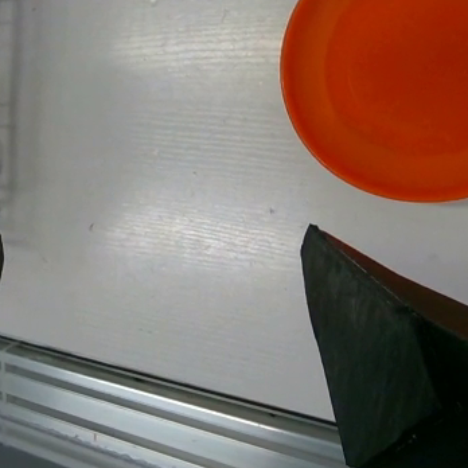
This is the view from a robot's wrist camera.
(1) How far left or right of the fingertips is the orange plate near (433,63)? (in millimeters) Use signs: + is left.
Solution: -152
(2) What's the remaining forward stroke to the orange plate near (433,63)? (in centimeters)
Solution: 15
